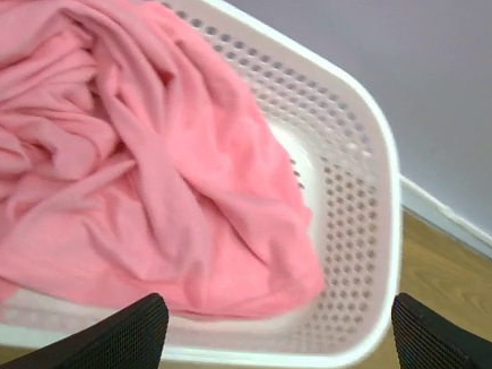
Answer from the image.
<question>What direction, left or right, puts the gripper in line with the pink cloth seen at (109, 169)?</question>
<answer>Left</answer>
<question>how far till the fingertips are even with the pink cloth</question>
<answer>129 mm</answer>
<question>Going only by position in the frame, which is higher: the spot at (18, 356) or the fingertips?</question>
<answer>The fingertips</answer>
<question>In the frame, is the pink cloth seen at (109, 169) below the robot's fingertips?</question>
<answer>No</answer>
